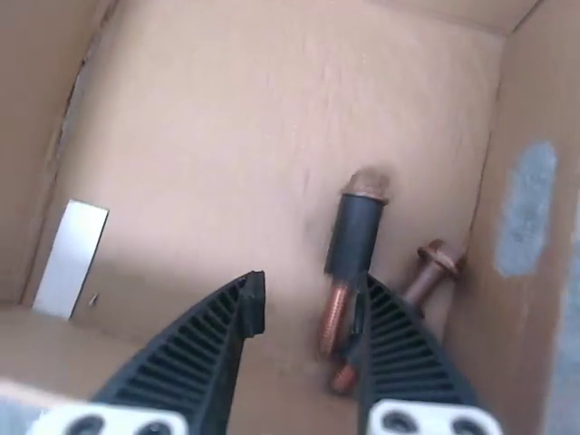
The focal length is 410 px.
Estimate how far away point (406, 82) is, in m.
0.19
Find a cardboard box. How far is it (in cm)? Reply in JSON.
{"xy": [216, 122], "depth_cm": 18.4}
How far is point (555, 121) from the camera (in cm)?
13.6
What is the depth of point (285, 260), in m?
0.18
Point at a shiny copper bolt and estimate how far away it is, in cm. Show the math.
Position in the image: (337, 304)
Edge pixels: (322, 355), (343, 282)
Size in pixels = √((343 - 322)² + (355 - 282)²) = 76 px
Actual size ≈ 3.2 cm
Depth = focal length × actual size / size in pixels = 410 × 3.2 / 76 = 17.3 cm
